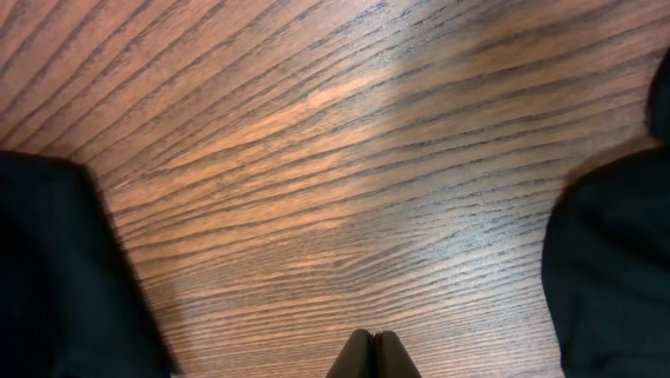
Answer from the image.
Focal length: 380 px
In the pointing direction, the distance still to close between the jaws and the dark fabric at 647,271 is 2 in.
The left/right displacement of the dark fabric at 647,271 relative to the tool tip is 4 in right.
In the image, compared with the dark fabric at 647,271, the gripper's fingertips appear lower.
